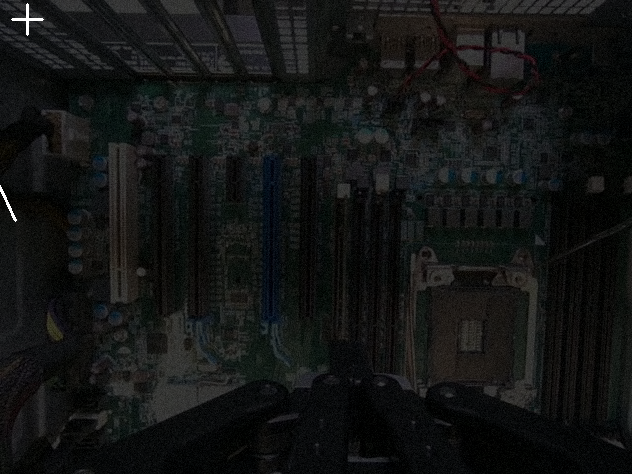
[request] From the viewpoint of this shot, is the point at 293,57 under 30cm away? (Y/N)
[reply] Y
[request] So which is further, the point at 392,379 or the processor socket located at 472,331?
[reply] the processor socket located at 472,331
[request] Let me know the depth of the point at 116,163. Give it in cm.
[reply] 20.1cm
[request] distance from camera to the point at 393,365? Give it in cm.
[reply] 22.3cm
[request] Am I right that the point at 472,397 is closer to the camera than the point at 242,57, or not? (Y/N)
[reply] Y
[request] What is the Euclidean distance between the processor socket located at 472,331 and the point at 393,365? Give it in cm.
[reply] 5.0cm
